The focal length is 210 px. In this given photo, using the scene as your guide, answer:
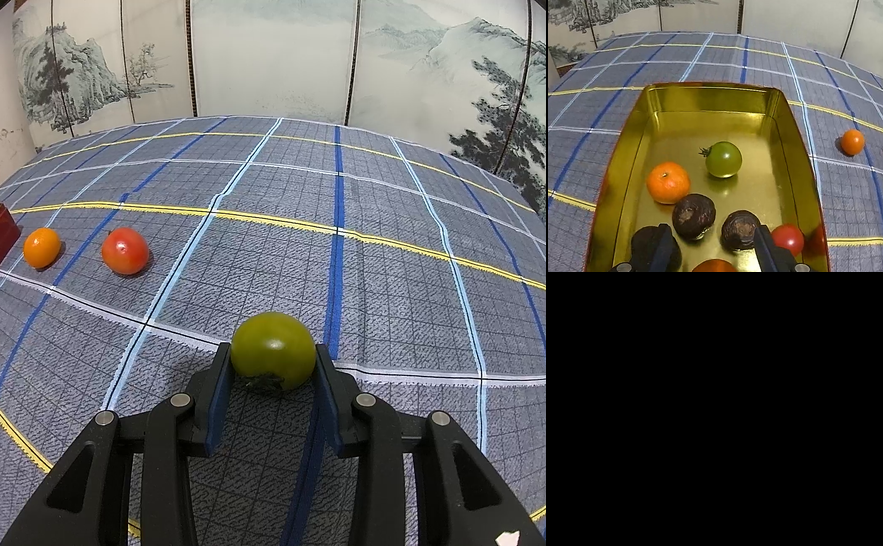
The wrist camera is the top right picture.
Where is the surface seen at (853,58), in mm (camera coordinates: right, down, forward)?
(654, -411, 774)

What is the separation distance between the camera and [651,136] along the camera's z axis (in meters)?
0.250

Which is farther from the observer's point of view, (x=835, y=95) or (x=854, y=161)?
(x=835, y=95)

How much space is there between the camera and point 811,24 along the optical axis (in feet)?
2.443

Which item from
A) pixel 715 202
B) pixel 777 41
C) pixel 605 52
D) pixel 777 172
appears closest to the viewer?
pixel 715 202

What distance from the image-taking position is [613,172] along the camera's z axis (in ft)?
0.548

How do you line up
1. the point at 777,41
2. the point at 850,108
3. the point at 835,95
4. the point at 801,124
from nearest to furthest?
1. the point at 801,124
2. the point at 850,108
3. the point at 835,95
4. the point at 777,41

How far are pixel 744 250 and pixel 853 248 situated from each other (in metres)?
0.120

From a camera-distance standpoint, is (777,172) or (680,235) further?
(777,172)

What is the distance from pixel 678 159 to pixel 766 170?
0.100 metres

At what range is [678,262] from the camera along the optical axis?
0.148 meters

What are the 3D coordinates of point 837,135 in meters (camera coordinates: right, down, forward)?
(0.185, -0.009, 0.273)

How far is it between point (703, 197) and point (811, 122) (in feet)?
0.695

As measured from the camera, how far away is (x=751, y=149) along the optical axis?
0.790 ft

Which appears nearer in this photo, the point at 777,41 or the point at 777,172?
the point at 777,172

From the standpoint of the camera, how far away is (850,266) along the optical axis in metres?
0.141

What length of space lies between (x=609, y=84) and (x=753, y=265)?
384mm

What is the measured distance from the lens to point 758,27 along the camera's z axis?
81.5cm

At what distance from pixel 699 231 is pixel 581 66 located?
0.525 m

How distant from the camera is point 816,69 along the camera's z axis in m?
0.436

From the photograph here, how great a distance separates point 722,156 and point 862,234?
0.592 ft

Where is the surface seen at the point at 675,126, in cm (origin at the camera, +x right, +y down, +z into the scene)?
(-5.1, -1.3, 26.3)

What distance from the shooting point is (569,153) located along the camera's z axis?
0.759 ft
